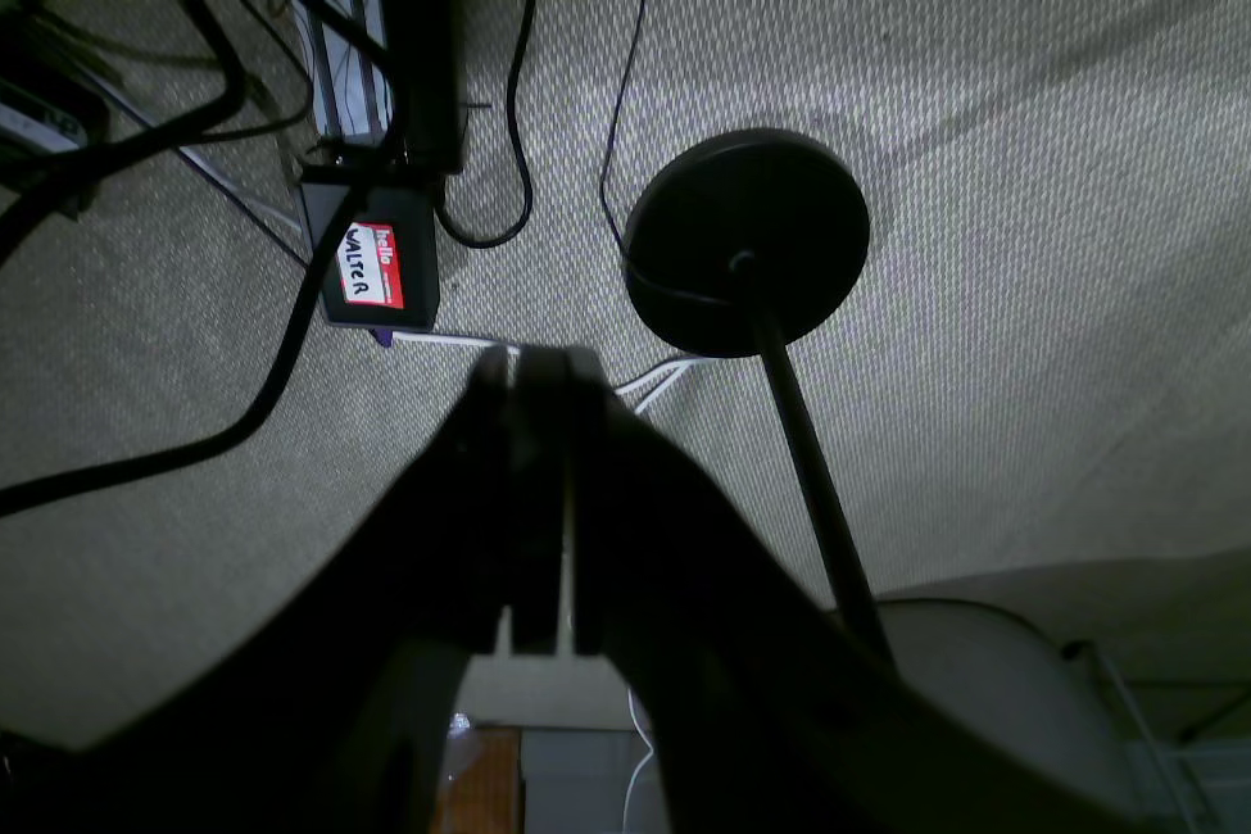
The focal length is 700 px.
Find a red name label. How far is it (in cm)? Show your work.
Location: (376, 264)
Edge pixels: (363, 223), (373, 305)
Size in pixels = √((373 - 363)² + (305 - 223)²) = 83 px
True size ≈ 6.6 cm
Depth = focal length · true size / size in pixels = 700 · 6.6 / 83 = 55.7 cm
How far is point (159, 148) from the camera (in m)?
0.573
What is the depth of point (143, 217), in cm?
61.9
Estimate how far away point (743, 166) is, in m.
0.571
